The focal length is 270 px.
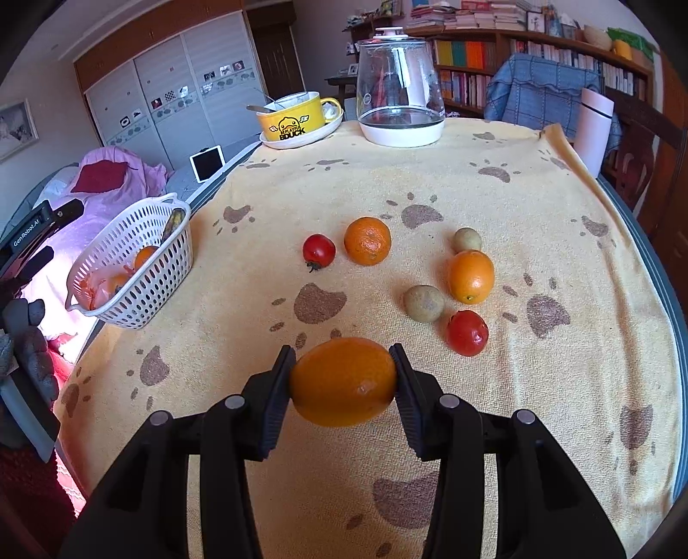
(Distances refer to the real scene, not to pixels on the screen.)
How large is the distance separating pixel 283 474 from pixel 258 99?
3.811m

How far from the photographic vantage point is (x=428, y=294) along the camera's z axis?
171 mm

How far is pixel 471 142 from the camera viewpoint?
0.365 m

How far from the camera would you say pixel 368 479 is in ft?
0.392

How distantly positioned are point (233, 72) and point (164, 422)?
3825mm

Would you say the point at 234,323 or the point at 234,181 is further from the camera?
the point at 234,181

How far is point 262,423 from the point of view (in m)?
0.070

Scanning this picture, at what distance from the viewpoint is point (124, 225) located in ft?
0.878

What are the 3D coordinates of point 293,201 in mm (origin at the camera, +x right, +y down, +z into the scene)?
(-60, -102, 318)

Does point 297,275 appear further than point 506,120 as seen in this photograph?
No

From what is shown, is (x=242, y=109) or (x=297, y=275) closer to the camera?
(x=297, y=275)

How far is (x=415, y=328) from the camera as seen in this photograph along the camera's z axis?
18.2 centimetres

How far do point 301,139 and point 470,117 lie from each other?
1352 mm

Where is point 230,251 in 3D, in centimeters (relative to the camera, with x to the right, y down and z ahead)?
(-12.7, -3.6, 28.2)

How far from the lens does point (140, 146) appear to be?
242.6cm

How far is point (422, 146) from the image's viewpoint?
1.229 ft

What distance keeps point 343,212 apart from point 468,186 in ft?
0.511
